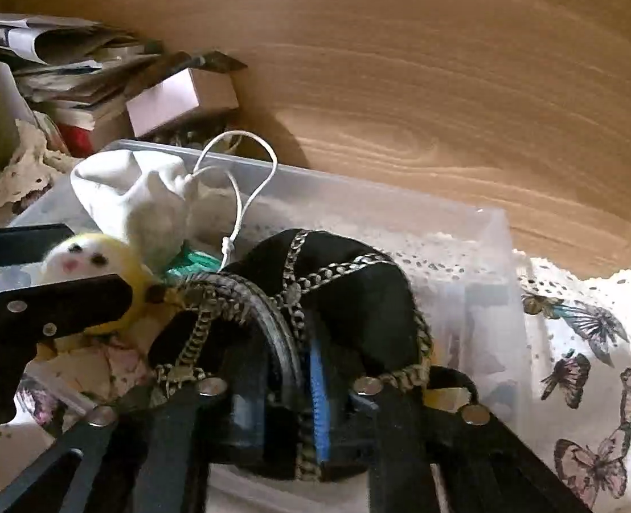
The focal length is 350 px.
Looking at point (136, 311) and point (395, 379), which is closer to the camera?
point (395, 379)

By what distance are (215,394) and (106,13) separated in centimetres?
39.8

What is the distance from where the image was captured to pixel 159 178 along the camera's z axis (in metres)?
0.179

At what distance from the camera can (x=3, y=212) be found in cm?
23.7

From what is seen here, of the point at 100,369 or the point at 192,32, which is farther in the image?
the point at 192,32

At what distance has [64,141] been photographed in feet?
0.787

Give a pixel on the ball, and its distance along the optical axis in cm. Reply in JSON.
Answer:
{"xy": [88, 260], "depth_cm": 12.4}

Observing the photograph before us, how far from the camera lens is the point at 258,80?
0.969ft

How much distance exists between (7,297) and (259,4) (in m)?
0.287

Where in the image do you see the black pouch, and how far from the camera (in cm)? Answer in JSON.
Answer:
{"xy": [349, 289], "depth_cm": 14.2}

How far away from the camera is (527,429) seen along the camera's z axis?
162 millimetres

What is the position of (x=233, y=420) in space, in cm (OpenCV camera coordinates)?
(-1.8, 3.8, 7.4)

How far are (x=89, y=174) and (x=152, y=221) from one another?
0.053 m

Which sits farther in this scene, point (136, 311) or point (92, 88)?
point (92, 88)

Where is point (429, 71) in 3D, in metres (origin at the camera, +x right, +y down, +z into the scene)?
(0.098, -0.152, 0.254)

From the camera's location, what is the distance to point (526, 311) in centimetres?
21.5

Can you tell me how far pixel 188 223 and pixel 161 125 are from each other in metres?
0.121

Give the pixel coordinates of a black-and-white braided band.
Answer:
[259, 306]

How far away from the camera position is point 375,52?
254 millimetres

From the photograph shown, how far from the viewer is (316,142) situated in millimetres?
329
